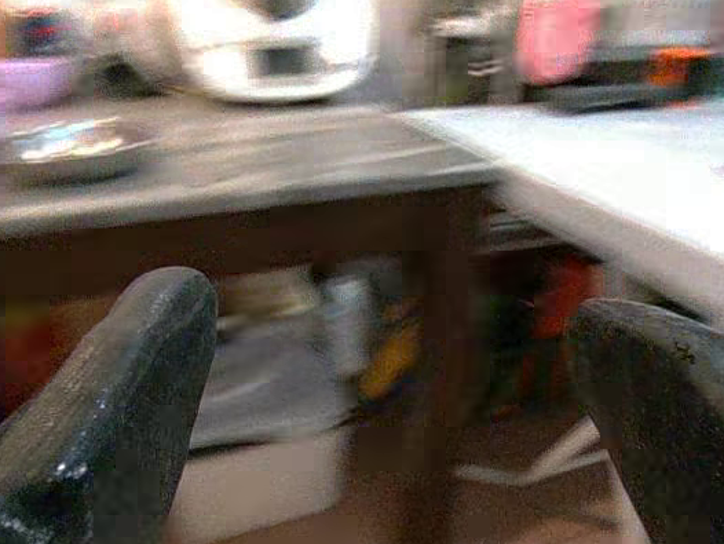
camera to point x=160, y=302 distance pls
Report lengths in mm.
Around 82 millimeters.

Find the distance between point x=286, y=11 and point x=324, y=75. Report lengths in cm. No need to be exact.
Approximately 11 centimeters.

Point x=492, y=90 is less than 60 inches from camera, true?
Yes

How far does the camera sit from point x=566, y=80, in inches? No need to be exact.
Looks like 32 inches.

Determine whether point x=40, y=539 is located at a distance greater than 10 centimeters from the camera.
No

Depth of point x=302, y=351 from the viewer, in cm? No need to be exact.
Close to 101 centimeters.

